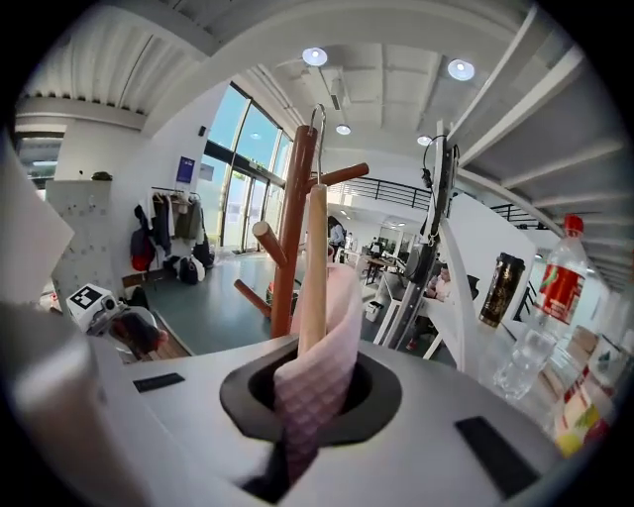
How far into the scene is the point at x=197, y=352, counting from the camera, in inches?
42.0 inches
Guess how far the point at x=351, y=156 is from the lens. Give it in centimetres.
514.3 centimetres
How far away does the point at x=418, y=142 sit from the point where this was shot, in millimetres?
3683 millimetres
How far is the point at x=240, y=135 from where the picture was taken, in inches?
117.9 inches
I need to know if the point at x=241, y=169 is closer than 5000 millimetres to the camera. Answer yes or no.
yes
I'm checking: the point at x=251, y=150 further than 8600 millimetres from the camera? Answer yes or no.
no
